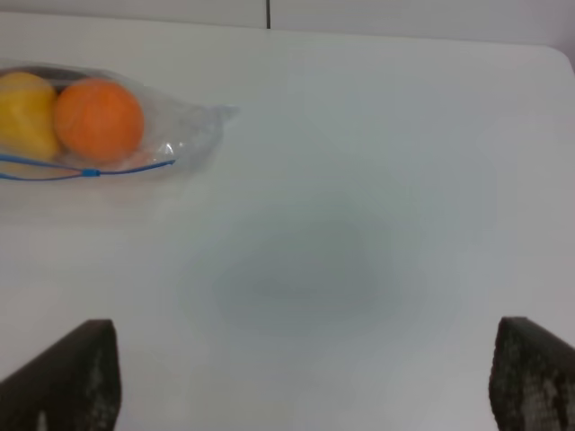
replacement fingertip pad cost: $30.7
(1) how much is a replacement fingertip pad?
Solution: $30.7
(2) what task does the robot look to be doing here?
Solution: It's not clear from this frame; the gripper is just open over a mostly bare table.
(3) From where this photo was taken, how far away is point x=277, y=312? I need it in centimetres. Leave out the unit.
Solution: 43.4
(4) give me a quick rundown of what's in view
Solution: A mostly empty pale tabletop fills the view, with dark gripper fingertips showing in the two bottom corners. At the upper left, an orange round item and a yellow item sit by some clear plastic with a blue strip along it, partly cut off by the frame.
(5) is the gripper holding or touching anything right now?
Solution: No, the fingers are open and nothing is between them.
(6) For this image, determine the depth of point x=460, y=89. I need it in centimetres. Leave out the unit.
Solution: 62.8
(7) Give me the range from the camera to the point @ x=193, y=126. I need it in centimetres. Leave out the unit.
Solution: 57.5
